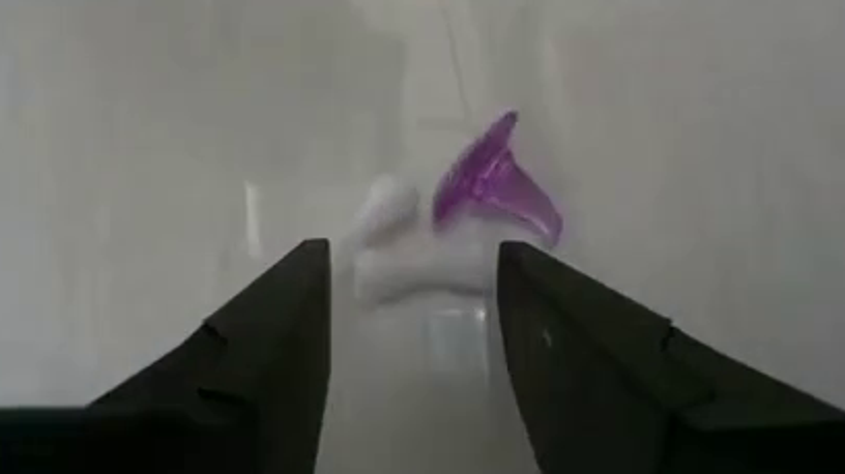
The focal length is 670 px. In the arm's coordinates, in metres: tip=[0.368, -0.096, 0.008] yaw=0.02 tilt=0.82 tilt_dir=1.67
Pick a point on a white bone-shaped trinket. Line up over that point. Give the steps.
White bone-shaped trinket: pixel (396, 265)
Where the gripper would land: (418, 286)
Offset right in the image ≈ -0.004 m
Offset up in the image ≈ 0.004 m
Image right, in the arm's axes = (cos(yaw), sin(yaw)) = (cos(0.02), sin(0.02)) = (1.000, 0.020)
Image up, in the arm's axes = (-sin(yaw), cos(yaw)) = (-0.020, 1.000)
Move = offset right × image right + offset up × image up = -0.004 × (1.000, 0.020) + 0.004 × (-0.020, 1.000) = (-0.004, 0.004) m
Target = tip + move = (0.368, -0.096) + (-0.004, 0.004) = (0.364, -0.092) m
Length of the move = √((-0.004)² + 0.004²) = 0.006 m
Lined up to begin with (within 0.02 m)? 0.006 < 0.02, so yes
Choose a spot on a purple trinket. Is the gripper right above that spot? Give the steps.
Purple trinket: pixel (496, 181)
Where the gripper would land: (418, 286)
Offset right in the image ≈ 0.015 m
Offset up in the image ≈ 0.020 m
Image right, in the arm's axes = (cos(yaw), sin(yaw)) = (cos(0.02), sin(0.02)) = (1.000, 0.020)
Image up, in the arm's axes = (-sin(yaw), cos(yaw)) = (-0.020, 1.000)
Move = offset right × image right + offset up × image up = 0.015 × (1.000, 0.020) + 0.020 × (-0.020, 1.000) = (0.015, 0.020) m
Target = tip + move = (0.368, -0.096) + (0.015, 0.020) = (0.383, -0.076) m
Length of the move = √(0.015² + 0.020²) = 0.025 m
Lined up (within 0.02 m)? 0.025 ≥ 0.02, so no
